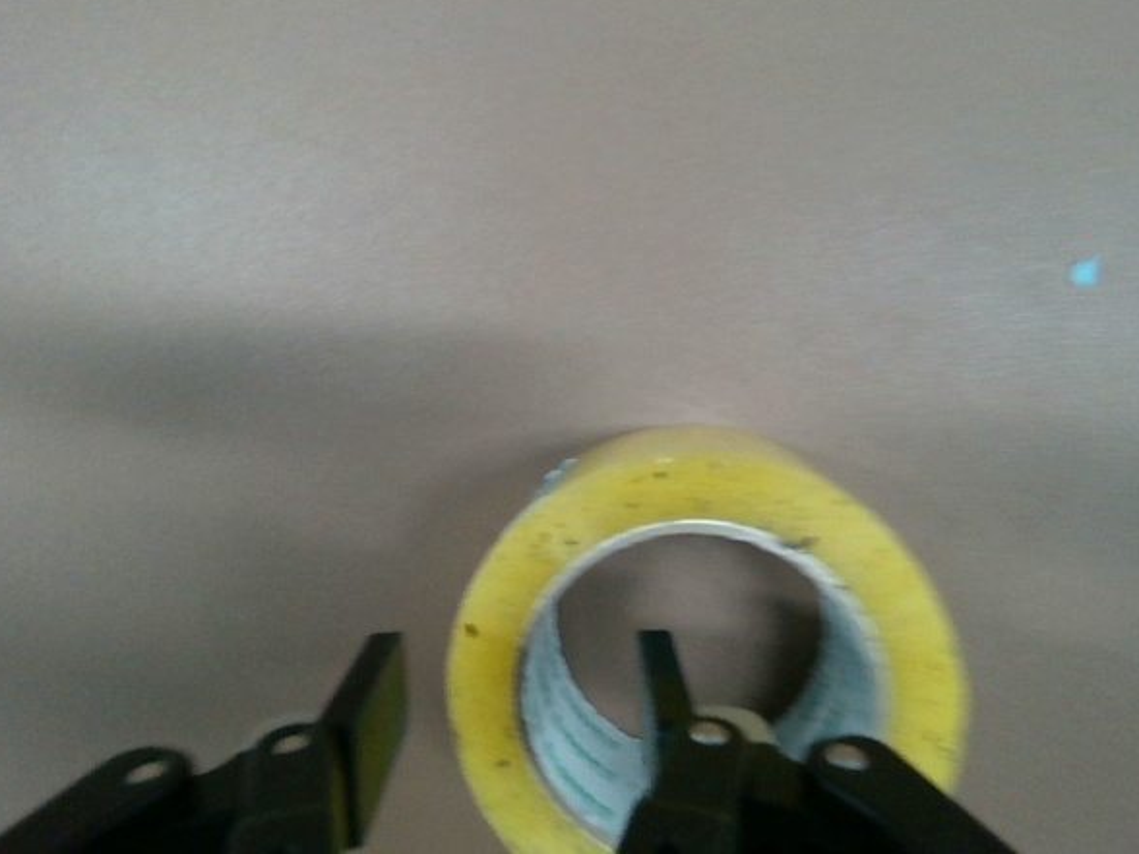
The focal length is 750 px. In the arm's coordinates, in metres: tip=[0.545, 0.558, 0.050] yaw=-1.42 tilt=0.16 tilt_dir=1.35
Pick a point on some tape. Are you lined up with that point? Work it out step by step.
Tape: at (554, 771)
Going straight down, the gripper lands at: (521, 665)
Gap right in the picture ≈ 0.008 m
Gap up in the picture ≈ -0.021 m
Picture right, in the arm's axes = (cos(yaw), sin(yaw)) = (cos(-1.42), sin(-1.42)) = (0.150, -0.989)
Picture up, in the arm's axes = (-sin(yaw), cos(yaw)) = (0.989, 0.150)
Move = gap right * picture right + gap up * picture up = 0.008 * (0.150, -0.989) + (-0.021) * (0.989, 0.150) = (-0.020, -0.011) m
Goal = tip + move = (0.545, 0.558) + (-0.020, -0.011) = (0.525, 0.547) m
Distance to move = sqrt((-0.020)^2 + (-0.011)^2) = 0.023 m
Lined up (within 0.02 m)? 0.023 >= 0.02, so no
